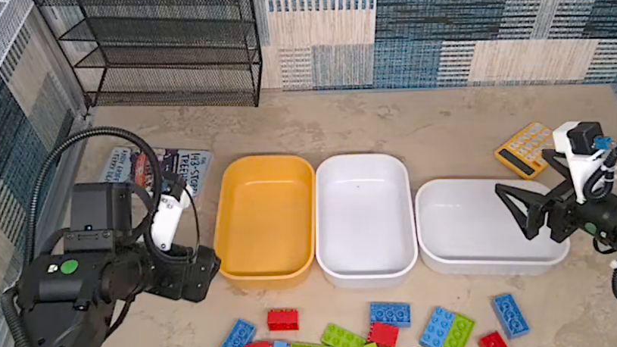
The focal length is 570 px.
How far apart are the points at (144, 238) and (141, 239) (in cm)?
0.4
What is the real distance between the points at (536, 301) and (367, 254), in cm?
28.2
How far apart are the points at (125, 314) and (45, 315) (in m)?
0.176
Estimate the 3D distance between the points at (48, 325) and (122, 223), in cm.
14.4
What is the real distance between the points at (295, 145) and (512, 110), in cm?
46.6
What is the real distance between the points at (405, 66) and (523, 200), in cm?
59.2
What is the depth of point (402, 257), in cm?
98.3
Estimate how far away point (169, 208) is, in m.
0.712
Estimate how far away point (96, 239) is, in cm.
58.2
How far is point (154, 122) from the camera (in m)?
1.194
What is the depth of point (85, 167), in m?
1.115
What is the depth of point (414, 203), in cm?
97.5
